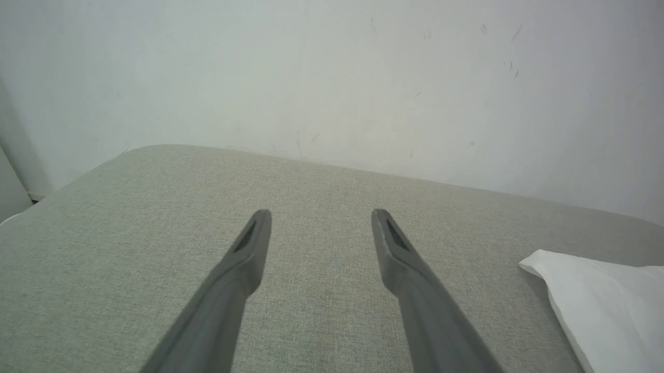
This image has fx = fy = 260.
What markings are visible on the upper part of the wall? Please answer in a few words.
Small dark scuffs or scratches

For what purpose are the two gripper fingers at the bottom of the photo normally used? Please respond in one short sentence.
They are used to grasp and hold objects.

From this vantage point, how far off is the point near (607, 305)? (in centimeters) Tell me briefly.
About 22.6 cm from the camera.

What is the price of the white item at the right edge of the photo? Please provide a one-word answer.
Unknown

